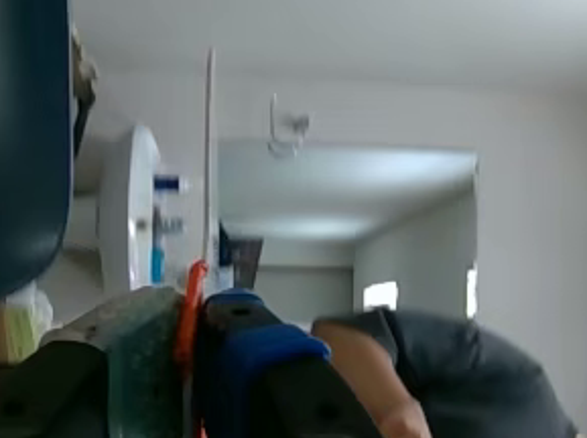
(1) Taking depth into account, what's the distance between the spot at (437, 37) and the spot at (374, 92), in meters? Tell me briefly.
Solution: Around 0.43 m, point to point.
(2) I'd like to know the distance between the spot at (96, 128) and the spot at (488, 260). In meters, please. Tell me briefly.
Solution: About 1.48 m, straight-line.
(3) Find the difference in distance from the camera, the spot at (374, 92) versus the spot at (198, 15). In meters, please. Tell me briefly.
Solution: 0.46 m behind.
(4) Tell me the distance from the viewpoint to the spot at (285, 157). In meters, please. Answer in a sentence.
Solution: Its depth is about 2.92 m.
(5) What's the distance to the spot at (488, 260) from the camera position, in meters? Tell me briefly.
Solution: Close to 2.87 m.
